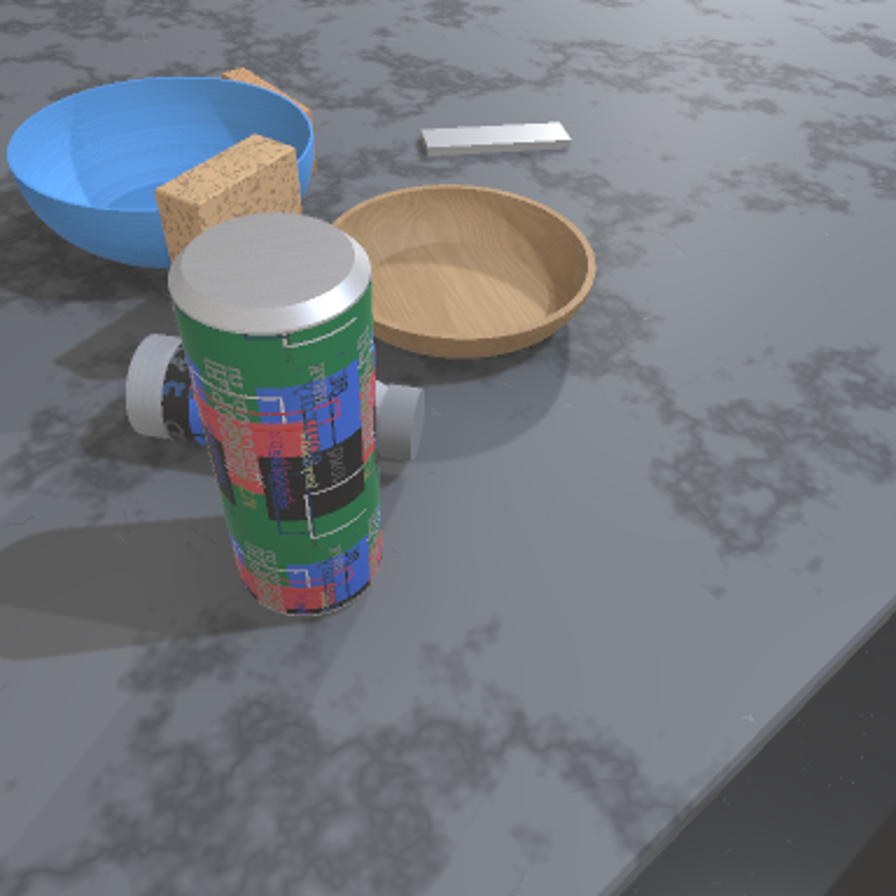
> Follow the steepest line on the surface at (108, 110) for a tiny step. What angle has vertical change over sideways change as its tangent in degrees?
81
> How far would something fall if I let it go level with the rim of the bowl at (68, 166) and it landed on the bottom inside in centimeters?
5
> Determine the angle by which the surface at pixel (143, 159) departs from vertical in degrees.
46
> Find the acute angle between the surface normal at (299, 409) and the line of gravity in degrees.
90
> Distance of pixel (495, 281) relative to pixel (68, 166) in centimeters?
25
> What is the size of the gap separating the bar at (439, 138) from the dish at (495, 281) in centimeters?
9
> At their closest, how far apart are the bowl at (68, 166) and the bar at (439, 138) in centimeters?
10
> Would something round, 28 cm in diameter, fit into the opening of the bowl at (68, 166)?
no
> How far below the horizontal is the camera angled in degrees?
46
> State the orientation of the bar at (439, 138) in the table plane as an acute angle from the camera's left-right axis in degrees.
11
